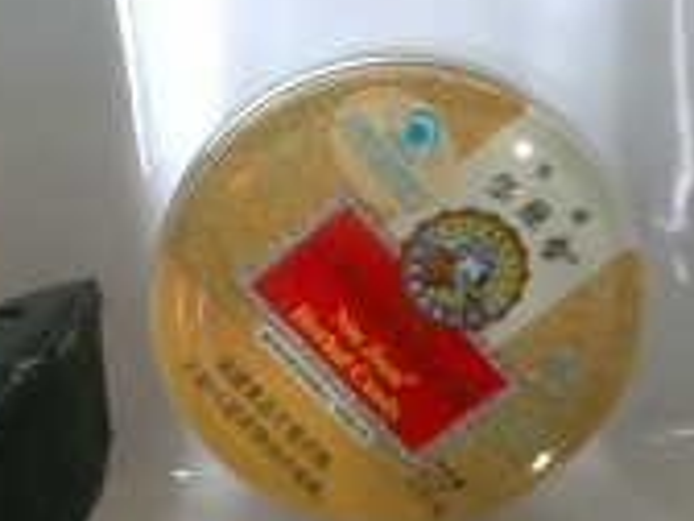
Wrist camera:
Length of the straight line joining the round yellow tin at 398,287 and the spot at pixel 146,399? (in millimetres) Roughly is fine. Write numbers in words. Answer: Sixty-one millimetres
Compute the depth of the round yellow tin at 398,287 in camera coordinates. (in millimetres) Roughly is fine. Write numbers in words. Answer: One hundred twenty-two millimetres
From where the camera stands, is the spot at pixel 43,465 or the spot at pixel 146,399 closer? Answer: The spot at pixel 43,465
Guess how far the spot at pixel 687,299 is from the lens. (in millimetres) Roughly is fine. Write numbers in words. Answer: One hundred fifty-five millimetres
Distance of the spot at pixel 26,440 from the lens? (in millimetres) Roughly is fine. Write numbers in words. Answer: Seventy-nine millimetres
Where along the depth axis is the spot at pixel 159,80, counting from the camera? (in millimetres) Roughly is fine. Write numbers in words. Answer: One hundred forty-three millimetres
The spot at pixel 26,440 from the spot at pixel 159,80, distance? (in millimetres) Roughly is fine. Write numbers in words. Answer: Seventy-seven millimetres
